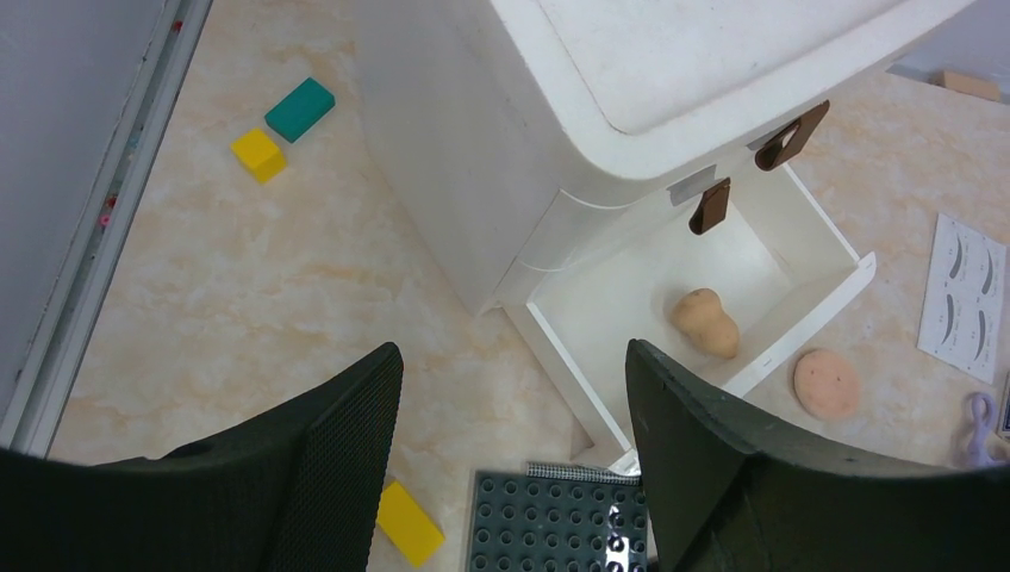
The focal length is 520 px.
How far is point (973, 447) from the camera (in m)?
0.45
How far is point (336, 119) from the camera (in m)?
0.41
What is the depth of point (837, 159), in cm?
50.7
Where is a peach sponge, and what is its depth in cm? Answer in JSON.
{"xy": [705, 322], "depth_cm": 37.8}
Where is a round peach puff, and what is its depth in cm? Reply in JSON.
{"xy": [827, 383], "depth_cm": 42.5}
